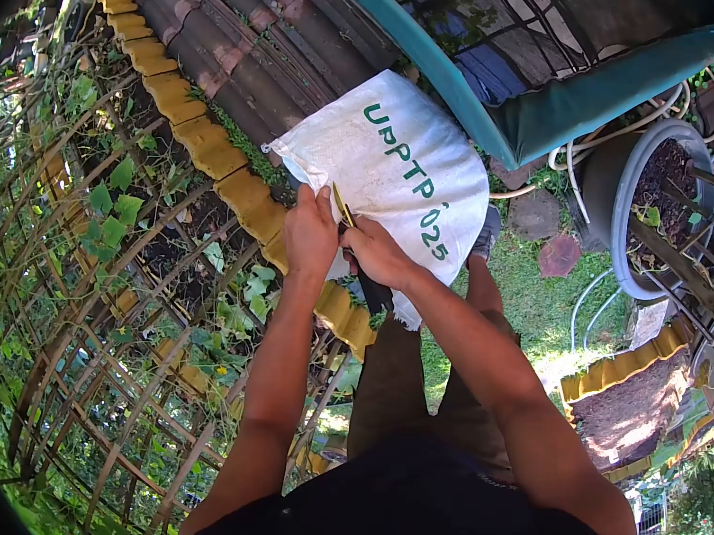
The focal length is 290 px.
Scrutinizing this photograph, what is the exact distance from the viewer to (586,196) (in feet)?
2.172

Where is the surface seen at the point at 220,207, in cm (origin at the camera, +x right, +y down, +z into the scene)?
(-59.5, -25.4, 114.1)

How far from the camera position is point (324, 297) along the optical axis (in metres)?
1.230

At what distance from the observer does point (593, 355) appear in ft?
3.889

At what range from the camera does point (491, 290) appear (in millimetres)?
807

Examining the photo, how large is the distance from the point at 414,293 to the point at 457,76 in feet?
1.042

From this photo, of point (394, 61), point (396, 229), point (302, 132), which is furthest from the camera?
point (394, 61)

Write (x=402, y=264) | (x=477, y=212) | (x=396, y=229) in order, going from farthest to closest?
(x=477, y=212), (x=396, y=229), (x=402, y=264)

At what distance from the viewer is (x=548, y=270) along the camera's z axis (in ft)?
3.138

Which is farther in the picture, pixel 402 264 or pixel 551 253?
pixel 551 253

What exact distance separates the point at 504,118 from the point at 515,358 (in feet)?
1.575

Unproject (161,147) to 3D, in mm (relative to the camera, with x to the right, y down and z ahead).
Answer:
(-953, -555, 1074)

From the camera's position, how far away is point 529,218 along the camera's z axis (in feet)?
2.822

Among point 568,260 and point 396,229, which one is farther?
point 568,260

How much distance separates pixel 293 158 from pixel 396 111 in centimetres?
23.0

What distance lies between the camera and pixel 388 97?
47.5cm

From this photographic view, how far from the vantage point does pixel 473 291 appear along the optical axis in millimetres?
810

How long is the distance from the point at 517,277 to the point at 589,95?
85.4 centimetres

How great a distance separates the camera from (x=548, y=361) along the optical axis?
1.294 m

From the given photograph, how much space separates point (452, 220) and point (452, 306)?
305 mm

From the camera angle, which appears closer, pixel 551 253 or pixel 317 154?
pixel 317 154

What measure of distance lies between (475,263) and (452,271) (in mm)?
364

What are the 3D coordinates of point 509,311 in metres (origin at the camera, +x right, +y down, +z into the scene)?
(0.685, 0.207, 1.181)
